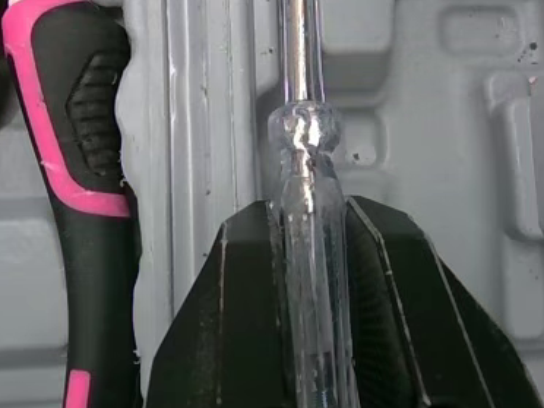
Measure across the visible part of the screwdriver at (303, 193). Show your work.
Physical span: about 1.2 cm
Opposite edges: (274, 196), (341, 191)
Span in pixels = sqrt((341 - 274)^2 + (196 - 191)^2) = 67 px
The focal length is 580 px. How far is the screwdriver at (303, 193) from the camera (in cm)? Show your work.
Distance from the camera = focal length * physical span / span in pixels = 580 * 1.2 / 67 = 10.4 cm
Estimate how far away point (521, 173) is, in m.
0.11
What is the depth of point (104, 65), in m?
0.11
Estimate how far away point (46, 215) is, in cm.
11.2
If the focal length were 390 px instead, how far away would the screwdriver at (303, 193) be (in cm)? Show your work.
Distance from the camera = focal length * physical span / span in pixels = 390 * 1.2 / 67 = 7.0 cm
